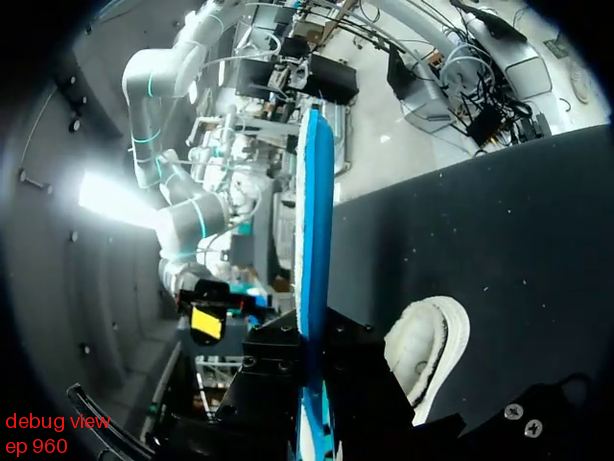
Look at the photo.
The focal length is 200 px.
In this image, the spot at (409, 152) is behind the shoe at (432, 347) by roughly 37.0 inches.
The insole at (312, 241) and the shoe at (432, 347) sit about 6.7 inches from each other.
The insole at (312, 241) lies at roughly 2.8 inches from the camera.
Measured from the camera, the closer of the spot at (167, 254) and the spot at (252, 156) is the spot at (167, 254).
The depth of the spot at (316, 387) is 3.2 inches.
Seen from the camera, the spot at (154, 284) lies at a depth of 141.9 inches.
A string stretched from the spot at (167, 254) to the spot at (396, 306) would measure 16.6 inches.
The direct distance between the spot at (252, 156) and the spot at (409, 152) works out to 126.5 inches.
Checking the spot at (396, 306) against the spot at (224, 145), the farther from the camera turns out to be the spot at (224, 145).
